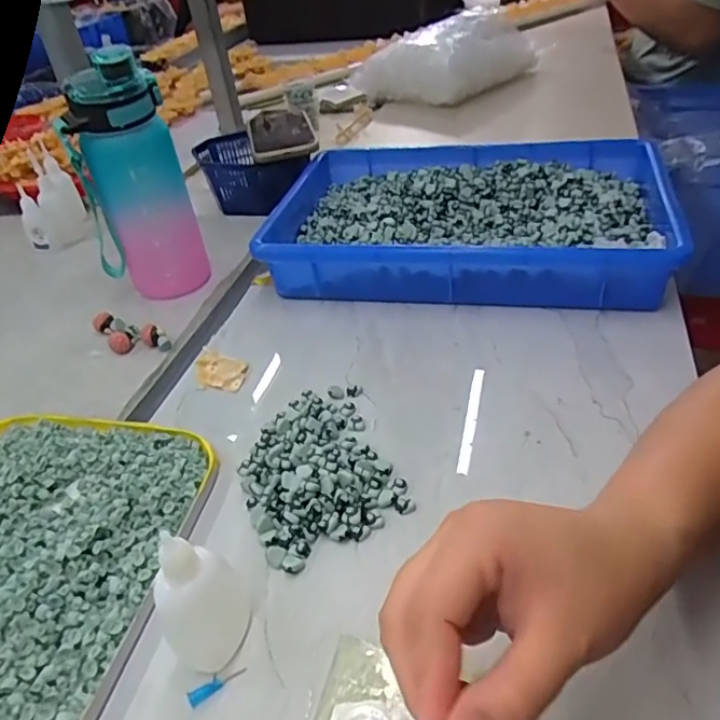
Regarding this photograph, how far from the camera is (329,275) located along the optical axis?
54.8 centimetres

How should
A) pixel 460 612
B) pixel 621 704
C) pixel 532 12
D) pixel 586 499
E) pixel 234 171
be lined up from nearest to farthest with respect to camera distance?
pixel 460 612 → pixel 621 704 → pixel 586 499 → pixel 234 171 → pixel 532 12

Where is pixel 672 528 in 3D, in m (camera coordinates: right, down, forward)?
(0.125, 0.068, 0.241)

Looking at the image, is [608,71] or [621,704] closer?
[621,704]

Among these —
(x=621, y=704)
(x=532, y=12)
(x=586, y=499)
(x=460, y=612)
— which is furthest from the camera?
(x=532, y=12)

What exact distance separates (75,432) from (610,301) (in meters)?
0.44

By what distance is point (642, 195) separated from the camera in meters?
0.60

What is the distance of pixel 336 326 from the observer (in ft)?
1.76

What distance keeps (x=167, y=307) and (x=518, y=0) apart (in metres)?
1.48

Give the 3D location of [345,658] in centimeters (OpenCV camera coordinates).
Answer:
(-0.7, 15.1, 30.4)

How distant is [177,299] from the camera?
597mm

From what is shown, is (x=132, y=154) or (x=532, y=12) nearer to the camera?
(x=132, y=154)

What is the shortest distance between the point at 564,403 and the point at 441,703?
281 millimetres

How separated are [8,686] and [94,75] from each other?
1.476 ft

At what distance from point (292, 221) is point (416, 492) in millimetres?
356

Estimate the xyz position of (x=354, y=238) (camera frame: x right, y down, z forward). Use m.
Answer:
(-0.006, -0.117, 0.579)

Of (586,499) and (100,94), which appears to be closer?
(586,499)

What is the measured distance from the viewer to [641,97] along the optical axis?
1155 millimetres

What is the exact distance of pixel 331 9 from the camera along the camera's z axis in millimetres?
1519

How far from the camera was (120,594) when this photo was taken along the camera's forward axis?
0.34 metres

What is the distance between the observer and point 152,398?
49.1 cm

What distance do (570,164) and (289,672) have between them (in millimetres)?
563

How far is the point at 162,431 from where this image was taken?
441mm
